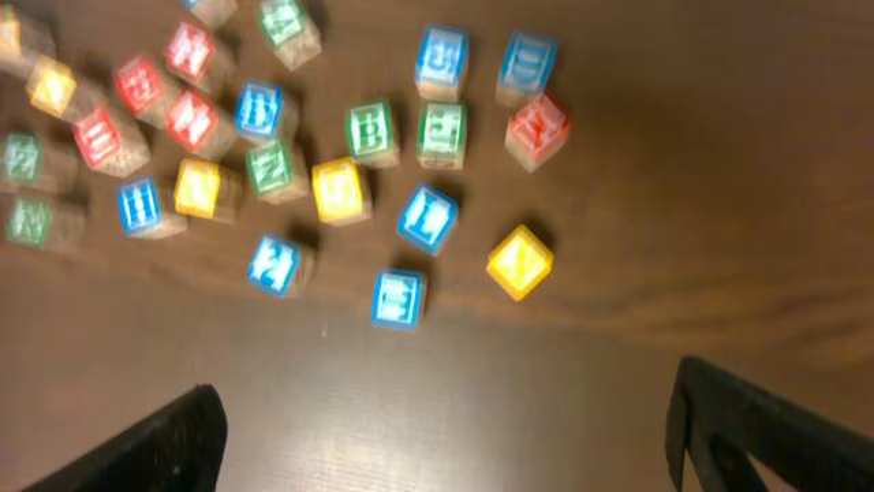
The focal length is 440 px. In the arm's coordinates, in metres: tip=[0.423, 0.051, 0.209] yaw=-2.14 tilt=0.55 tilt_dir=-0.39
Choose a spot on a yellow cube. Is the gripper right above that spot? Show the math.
Yellow cube: pixel (520, 258)
Spot straight below the gripper: (466, 329)
Gap right in the image ≈ 0.036 m
Gap up in the image ≈ 0.046 m
Image right, in the arm's axes = (cos(yaw), sin(yaw)) = (cos(-2.14), sin(-2.14)) = (-0.539, -0.842)
Image up, in the arm's axes = (-sin(yaw), cos(yaw)) = (0.842, -0.539)
Move = gap right * image right + gap up * image up = 0.036 * (-0.539, -0.842) + 0.046 * (0.842, -0.539) = (0.019, -0.055) m
New position = tip + move = (0.423, 0.051) + (0.019, -0.055) = (0.442, -0.004) m
Length of the move = sqrt(0.019^2 + (-0.055)^2) = 0.058 m
Lined up (within 0.02 m)? 0.058 >= 0.02, so no
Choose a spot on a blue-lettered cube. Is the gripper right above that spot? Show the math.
Blue-lettered cube: pixel (441, 62)
Spot straight below the gripper: (466, 329)
Gap right in the image ≈ -0.016 m
Gap up in the image ≈ 0.179 m
Image right, in the arm's axes = (cos(yaw), sin(yaw)) = (cos(-2.14), sin(-2.14)) = (-0.539, -0.842)
Image up, in the arm's axes = (-sin(yaw), cos(yaw)) = (0.842, -0.539)
Move = gap right * image right + gap up * image up = -0.016 * (-0.539, -0.842) + 0.179 * (0.842, -0.539) = (0.159, -0.083) m
New position = tip + move = (0.423, 0.051) + (0.159, -0.083) = (0.582, -0.032) m
Length of the move = sqrt(0.159^2 + (-0.083)^2) = 0.179 m
Lined up (within 0.02 m)? 0.179 >= 0.02, so no
